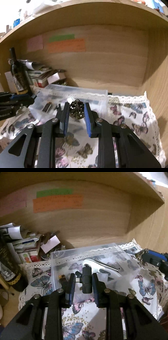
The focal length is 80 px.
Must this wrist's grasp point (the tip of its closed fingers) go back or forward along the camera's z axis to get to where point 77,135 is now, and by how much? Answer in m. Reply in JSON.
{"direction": "forward", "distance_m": 0.079}

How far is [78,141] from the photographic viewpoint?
18.8cm

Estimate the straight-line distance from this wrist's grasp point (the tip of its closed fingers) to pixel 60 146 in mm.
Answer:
154

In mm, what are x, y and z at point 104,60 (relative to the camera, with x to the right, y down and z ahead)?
(95, -108, 355)

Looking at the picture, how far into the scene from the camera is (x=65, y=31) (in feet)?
1.043

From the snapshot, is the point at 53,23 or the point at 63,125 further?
the point at 53,23

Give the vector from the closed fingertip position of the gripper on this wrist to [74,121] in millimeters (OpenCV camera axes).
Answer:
(-17, 89, 126)

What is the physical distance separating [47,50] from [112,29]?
0.347 m

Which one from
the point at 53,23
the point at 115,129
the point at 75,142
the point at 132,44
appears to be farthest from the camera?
the point at 132,44

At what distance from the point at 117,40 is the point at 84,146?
41.3cm

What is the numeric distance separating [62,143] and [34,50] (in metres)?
0.507

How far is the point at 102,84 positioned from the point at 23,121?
41.2 cm

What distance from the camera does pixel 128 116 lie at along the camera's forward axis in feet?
0.841

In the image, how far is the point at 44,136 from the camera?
4.9 centimetres

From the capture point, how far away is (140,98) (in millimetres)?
304

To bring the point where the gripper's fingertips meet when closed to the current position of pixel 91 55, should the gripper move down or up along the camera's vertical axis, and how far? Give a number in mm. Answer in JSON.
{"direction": "up", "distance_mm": 171}

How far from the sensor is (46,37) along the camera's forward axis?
0.345m

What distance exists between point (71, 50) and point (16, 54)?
16.85 inches

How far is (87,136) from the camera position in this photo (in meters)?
0.203

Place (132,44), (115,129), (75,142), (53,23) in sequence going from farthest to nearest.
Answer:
(132,44) > (53,23) > (75,142) > (115,129)

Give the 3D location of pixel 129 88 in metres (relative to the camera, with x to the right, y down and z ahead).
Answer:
(0.244, 0.020, 0.384)

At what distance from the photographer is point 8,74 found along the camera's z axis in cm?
31.0

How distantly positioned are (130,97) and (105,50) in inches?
9.73

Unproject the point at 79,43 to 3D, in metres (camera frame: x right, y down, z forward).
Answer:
(-0.019, -0.190, 0.339)

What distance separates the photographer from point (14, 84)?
33.7 cm

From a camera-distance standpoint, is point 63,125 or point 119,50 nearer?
point 63,125

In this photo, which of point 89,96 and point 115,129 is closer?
point 115,129
